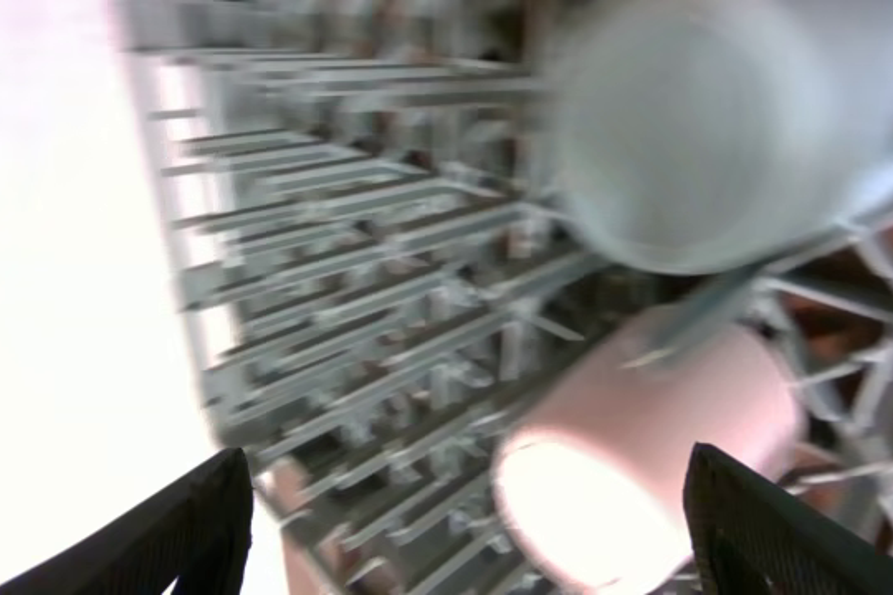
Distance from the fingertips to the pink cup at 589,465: 2.3 inches.
